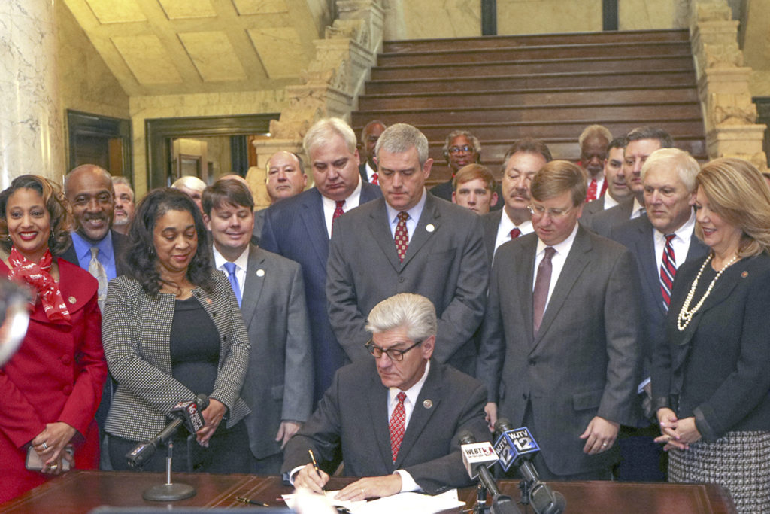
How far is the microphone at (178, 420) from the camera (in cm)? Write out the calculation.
Opposite edges: (134, 468), (206, 396)
True size parallel to the image plane ≈ 33.0 cm
Size in pixels = sqrt((206 - 134)^2 + (468 - 396)^2) = 102 px
Focal length ≈ 980 px
Distance = focal length * true size / size in pixels = 980 * 33.0 / 102 = 317.1 cm
